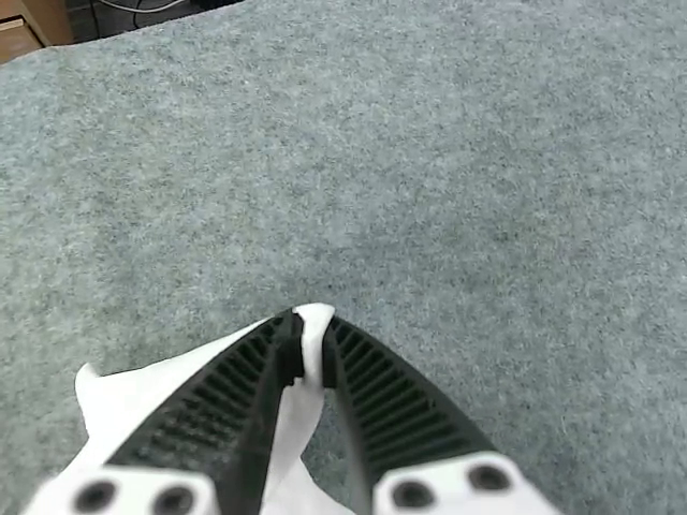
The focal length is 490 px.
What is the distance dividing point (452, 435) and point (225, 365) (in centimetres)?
5.1

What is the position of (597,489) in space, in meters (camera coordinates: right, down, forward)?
(0.109, 0.100, 0.204)

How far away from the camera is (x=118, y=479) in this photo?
0.076 meters

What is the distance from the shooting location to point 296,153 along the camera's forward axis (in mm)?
253

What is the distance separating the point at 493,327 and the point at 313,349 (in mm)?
125

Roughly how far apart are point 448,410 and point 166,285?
0.548ft

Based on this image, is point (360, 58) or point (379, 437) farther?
point (360, 58)

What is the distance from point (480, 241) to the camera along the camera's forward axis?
24.2 cm

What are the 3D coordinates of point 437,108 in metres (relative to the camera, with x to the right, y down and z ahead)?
(0.054, -0.077, 0.266)

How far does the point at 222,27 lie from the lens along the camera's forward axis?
10.83 inches

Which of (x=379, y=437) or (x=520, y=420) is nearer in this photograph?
(x=379, y=437)

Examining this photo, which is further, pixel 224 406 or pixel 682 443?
pixel 682 443

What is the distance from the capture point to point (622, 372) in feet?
0.720

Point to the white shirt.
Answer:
[141,398]

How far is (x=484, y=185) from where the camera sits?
0.827ft

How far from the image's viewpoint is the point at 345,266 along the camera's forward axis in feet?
0.774

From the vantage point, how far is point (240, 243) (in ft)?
0.775

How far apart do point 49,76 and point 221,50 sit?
0.091m
